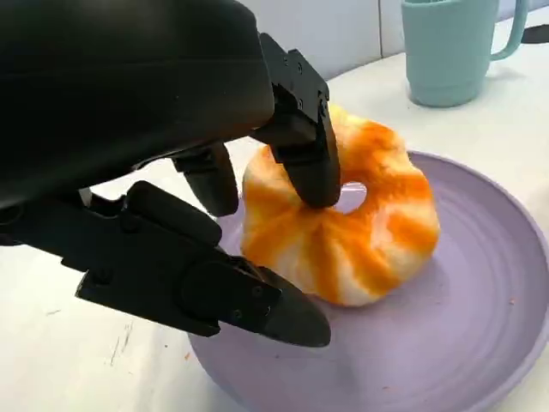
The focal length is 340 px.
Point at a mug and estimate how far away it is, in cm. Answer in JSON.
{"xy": [449, 33], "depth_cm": 29.0}
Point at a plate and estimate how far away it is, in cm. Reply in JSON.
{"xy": [456, 336], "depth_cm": 16.8}
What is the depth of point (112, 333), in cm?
23.5
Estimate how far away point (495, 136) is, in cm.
28.4
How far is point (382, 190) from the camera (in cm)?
17.1
